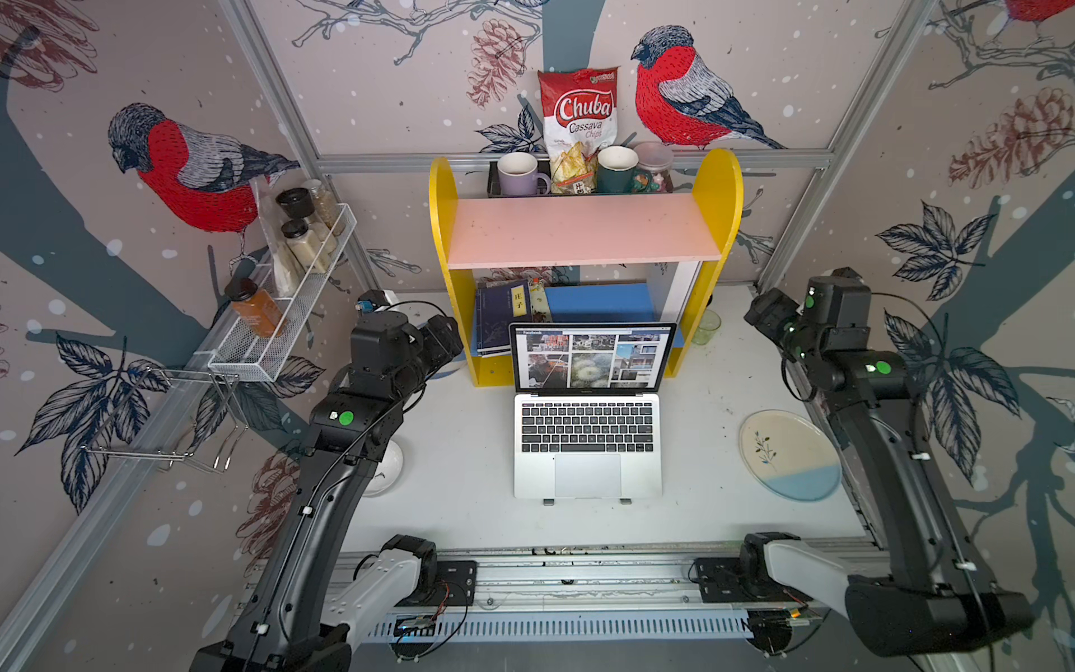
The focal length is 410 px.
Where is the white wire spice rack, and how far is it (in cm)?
(251, 346), 71.1 cm
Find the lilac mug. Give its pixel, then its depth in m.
(518, 175), 0.824 m
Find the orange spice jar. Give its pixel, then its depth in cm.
(252, 304), 66.3 cm
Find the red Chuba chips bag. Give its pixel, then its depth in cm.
(578, 106), 79.4 cm
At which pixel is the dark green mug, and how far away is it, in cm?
(615, 169), 80.9 cm
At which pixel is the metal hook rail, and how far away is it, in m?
(169, 417), 0.568 m
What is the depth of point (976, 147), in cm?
64.5
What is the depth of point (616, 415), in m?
0.85
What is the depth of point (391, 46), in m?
0.79
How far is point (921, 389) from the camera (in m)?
0.76
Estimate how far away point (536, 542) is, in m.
0.81
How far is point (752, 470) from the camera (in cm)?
87.2
